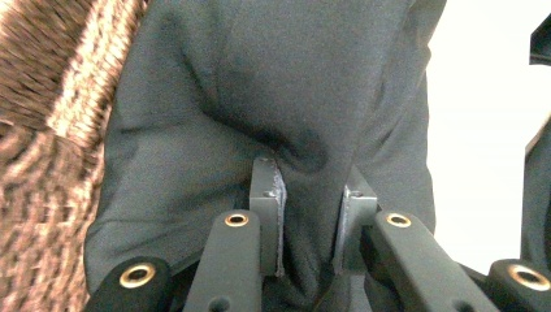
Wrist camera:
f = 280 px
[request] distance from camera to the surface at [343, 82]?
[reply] It's about 0.083 m away.
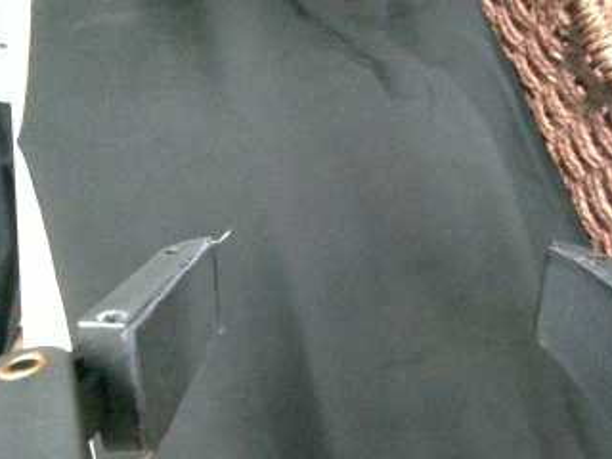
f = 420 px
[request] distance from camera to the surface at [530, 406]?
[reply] It's about 0.142 m away.
